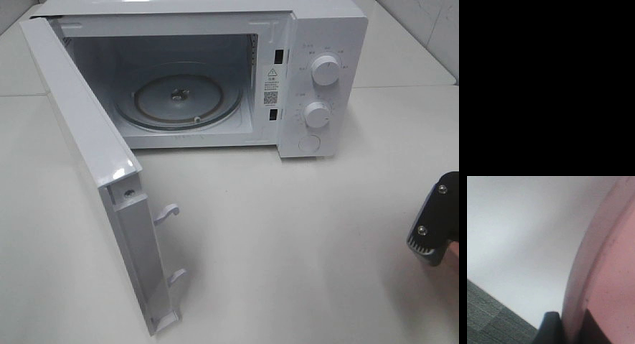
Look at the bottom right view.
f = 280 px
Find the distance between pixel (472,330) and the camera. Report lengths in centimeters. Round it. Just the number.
110

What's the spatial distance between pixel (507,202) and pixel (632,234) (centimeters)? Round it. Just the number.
9

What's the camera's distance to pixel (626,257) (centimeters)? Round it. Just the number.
12

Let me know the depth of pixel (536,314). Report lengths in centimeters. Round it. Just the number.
22

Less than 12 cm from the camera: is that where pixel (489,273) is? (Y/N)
N

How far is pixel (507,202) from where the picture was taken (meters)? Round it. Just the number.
0.18

